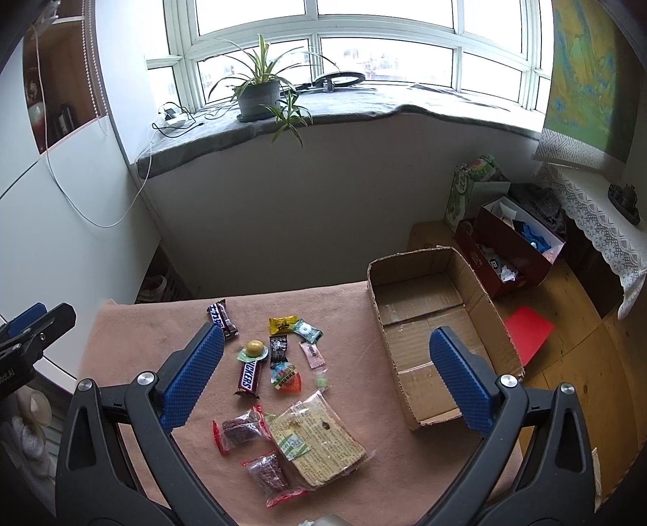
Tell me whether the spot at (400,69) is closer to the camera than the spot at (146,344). no
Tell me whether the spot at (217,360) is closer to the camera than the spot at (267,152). yes
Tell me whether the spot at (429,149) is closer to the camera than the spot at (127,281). no
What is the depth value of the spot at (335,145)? approximately 68.1 cm
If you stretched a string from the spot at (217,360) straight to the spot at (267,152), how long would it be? approximately 67.1 cm
